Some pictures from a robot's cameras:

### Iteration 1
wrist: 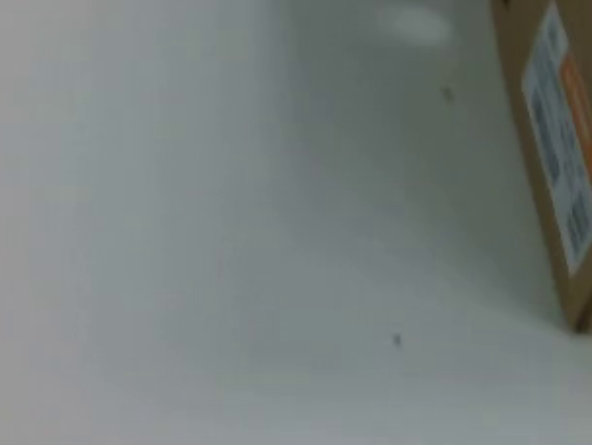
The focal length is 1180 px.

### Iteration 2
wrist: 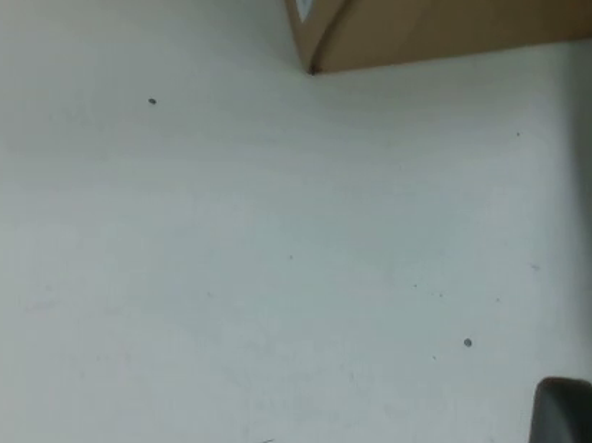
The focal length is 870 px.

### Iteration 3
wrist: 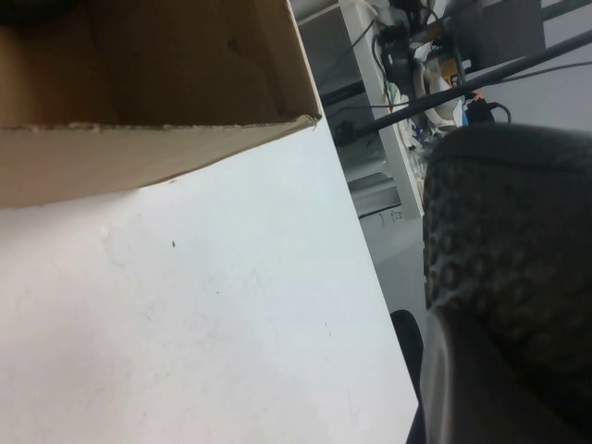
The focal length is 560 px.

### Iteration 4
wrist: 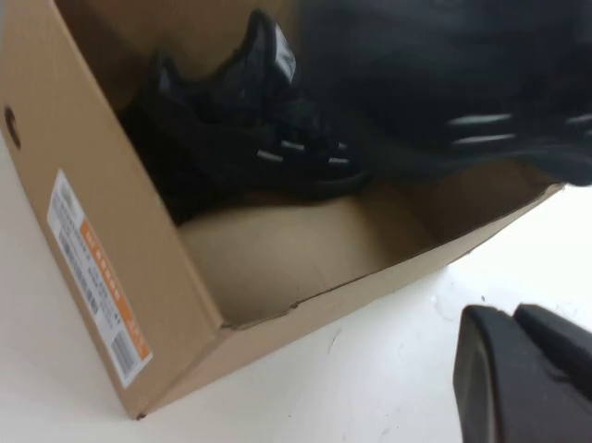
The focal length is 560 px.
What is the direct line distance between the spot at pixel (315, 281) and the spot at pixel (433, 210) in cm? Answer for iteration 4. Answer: about 14 cm
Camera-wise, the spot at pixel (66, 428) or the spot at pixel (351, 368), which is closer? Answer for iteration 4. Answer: the spot at pixel (66, 428)
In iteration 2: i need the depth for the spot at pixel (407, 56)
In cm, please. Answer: about 38 cm
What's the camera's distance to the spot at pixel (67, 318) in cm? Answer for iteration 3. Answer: about 28 cm
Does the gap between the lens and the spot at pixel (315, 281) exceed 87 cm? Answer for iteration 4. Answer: no
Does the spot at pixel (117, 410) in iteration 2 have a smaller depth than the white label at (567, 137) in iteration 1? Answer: yes
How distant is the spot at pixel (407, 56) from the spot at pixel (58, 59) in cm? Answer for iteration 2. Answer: about 15 cm
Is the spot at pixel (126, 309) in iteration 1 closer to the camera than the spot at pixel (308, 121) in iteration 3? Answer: no
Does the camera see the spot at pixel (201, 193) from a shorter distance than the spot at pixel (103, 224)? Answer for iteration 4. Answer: no
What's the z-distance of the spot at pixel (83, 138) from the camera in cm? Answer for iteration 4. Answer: about 22 cm
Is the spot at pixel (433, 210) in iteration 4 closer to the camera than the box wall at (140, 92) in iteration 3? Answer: no
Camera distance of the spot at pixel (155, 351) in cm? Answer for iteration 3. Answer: about 33 cm
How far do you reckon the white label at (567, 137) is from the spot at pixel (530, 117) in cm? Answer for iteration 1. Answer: about 5 cm
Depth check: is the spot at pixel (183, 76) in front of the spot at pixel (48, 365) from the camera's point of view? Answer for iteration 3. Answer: no
